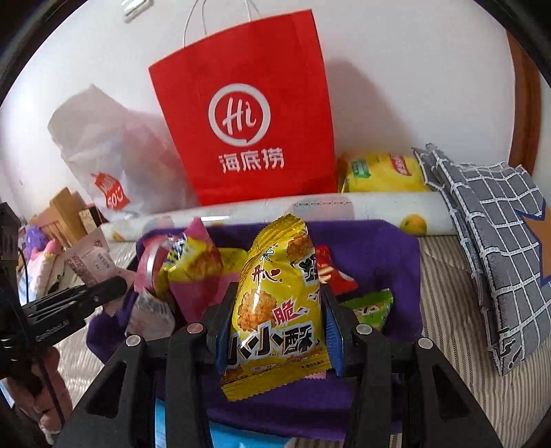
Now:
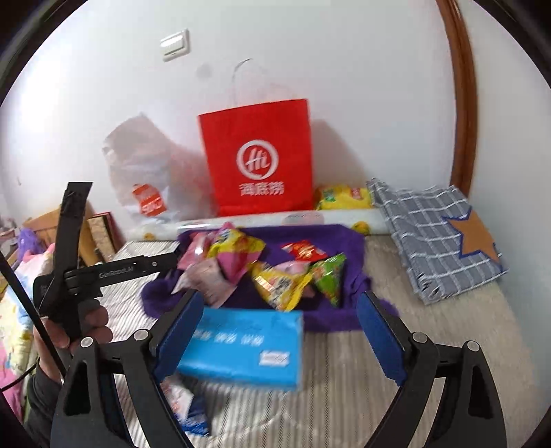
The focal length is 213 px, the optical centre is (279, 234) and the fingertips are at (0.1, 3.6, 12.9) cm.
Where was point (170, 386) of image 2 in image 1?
out of view
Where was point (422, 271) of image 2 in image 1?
[508, 321]
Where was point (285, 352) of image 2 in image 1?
out of view
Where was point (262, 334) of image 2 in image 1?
out of view
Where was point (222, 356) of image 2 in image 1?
out of view
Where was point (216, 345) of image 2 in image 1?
out of view
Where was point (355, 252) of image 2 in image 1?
[407, 275]
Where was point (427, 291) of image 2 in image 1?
[510, 354]
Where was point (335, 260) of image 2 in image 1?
[379, 297]
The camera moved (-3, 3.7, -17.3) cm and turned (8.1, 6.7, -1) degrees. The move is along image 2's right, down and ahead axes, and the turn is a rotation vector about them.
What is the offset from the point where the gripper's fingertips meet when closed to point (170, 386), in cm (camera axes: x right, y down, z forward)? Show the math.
Match in image 1: out of view, so can't triangulate
Estimated depth: about 16.4 cm
Right of the camera: about -11.9 cm
Down from the camera: about 16.6 cm
Offset = (right, down, depth) - fingertips = (-11.9, 16.6, 16.4) - (0.1, 3.6, 12.9) = (-12.0, 13.0, 3.5) cm
Would closing now pinch that exact spot? no
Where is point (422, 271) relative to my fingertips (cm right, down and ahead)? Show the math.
Match in image 1: (508, 321)
Lens distortion: too large to triangulate
Estimated depth: about 27.3 cm
Right of the camera: about 22.2 cm
Down from the camera: about 5.8 cm
Offset = (right, down, depth) - fingertips = (22.2, 5.8, 27.3) - (0.1, 3.6, 12.9) = (22.1, 2.2, 14.4) cm
Would closing now pinch that exact spot? no
